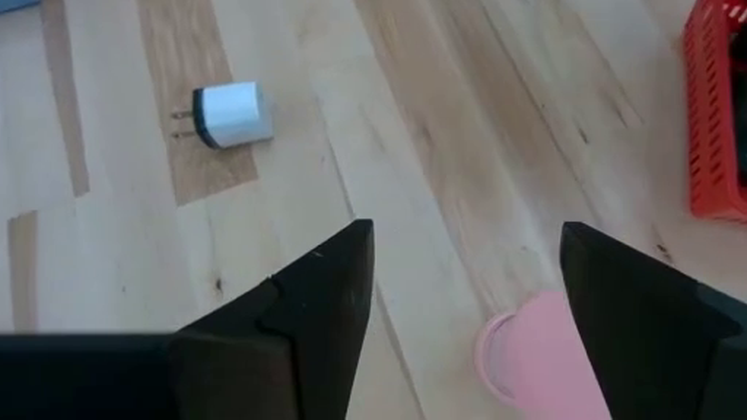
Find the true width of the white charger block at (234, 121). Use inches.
Width-wise, the white charger block at (234, 121) comes in at 1.6 in.
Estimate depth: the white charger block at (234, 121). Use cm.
From the viewpoint of this photo, the white charger block at (234, 121) is 25.0 cm away.
